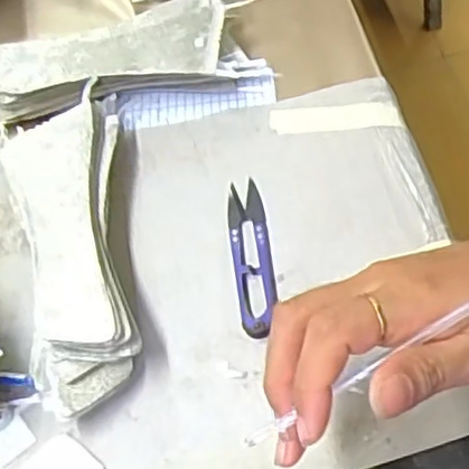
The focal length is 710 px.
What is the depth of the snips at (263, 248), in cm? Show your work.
Edge pixels: (233, 184), (256, 339)
Physical size ≈ 9.3 cm
Size in pixels = sqrt((256 - 233)^2 + (339 - 184)^2) = 157 px
Distance = focal length * physical size / size in pixels = 710 * 9.3 / 157 = 42.1 cm
